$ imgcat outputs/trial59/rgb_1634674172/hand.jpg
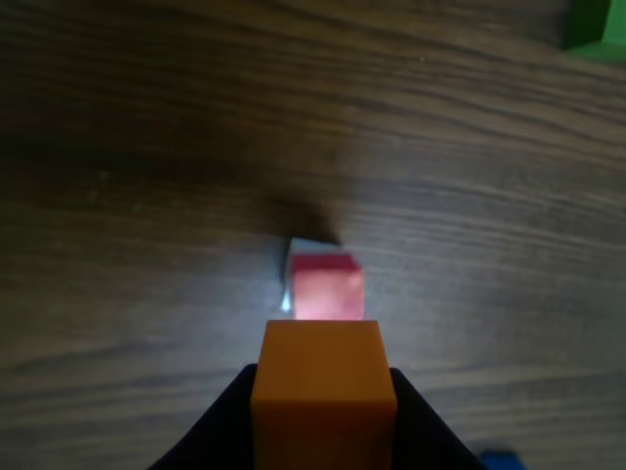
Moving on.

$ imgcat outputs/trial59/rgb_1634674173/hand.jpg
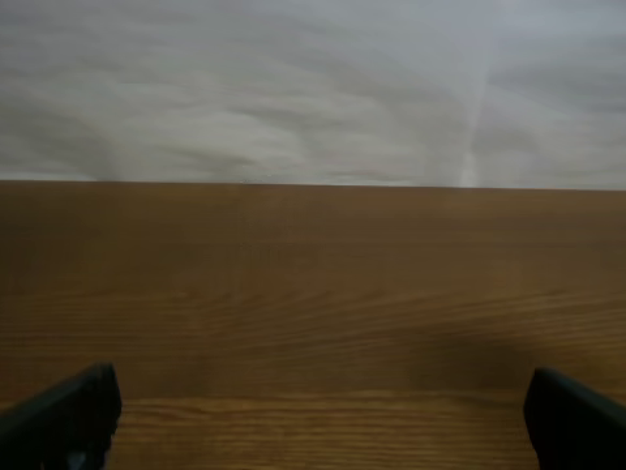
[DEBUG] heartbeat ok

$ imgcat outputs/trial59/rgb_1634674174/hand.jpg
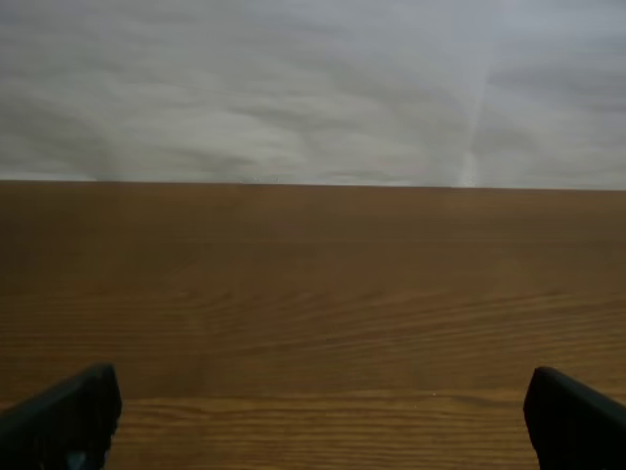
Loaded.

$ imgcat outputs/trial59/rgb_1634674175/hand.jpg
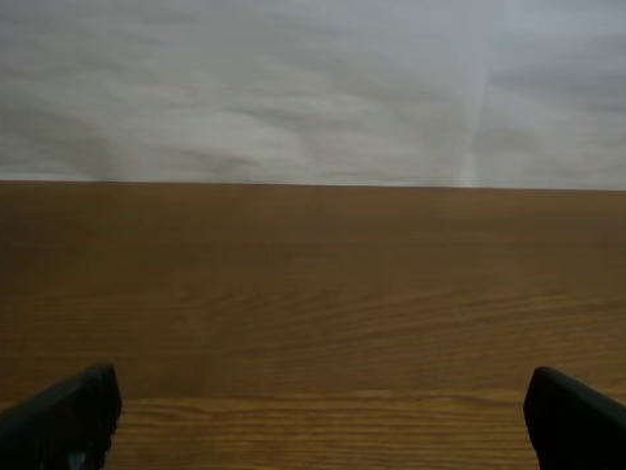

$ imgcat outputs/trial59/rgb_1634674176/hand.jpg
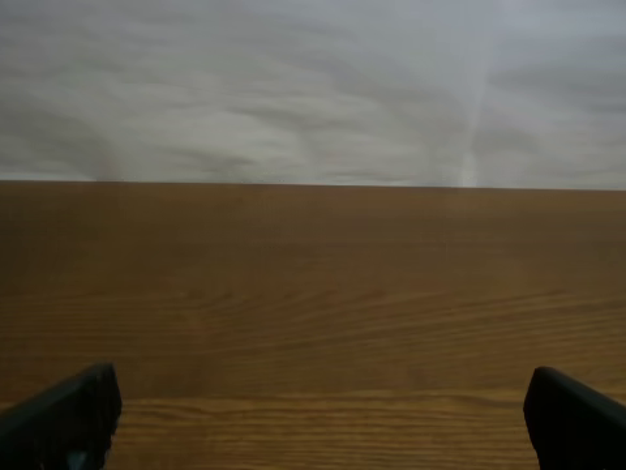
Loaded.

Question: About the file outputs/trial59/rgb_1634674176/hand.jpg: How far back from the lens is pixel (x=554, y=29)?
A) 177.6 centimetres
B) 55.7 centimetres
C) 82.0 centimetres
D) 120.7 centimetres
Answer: B)

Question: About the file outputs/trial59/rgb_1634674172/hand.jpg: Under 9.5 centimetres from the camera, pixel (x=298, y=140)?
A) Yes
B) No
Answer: B)

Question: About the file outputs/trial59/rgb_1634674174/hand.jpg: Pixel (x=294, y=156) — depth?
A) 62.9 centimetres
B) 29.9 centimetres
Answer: A)

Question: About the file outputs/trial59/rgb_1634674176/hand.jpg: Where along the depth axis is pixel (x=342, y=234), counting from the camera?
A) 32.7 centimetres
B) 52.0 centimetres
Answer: B)

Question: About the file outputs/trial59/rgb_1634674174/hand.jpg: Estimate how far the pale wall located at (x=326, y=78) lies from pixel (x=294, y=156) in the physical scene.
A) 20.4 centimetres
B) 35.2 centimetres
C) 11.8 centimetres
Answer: C)

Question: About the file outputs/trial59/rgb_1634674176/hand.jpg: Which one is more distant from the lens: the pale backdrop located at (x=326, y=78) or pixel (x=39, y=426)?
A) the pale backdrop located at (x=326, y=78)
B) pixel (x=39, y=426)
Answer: A)

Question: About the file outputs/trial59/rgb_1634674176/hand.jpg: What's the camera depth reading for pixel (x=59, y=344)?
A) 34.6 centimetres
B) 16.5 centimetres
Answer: A)

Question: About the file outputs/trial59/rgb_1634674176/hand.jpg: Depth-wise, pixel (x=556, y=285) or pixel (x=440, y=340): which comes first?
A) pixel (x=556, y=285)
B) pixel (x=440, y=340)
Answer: B)

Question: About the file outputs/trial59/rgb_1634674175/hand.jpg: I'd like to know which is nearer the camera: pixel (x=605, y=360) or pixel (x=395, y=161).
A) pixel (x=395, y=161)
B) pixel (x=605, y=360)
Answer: B)

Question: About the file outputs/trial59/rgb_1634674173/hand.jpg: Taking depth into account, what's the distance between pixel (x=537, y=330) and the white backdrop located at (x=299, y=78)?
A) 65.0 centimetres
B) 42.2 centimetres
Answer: B)

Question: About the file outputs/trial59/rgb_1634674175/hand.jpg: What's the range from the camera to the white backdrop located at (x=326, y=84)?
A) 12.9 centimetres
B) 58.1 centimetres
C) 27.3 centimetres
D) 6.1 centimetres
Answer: B)

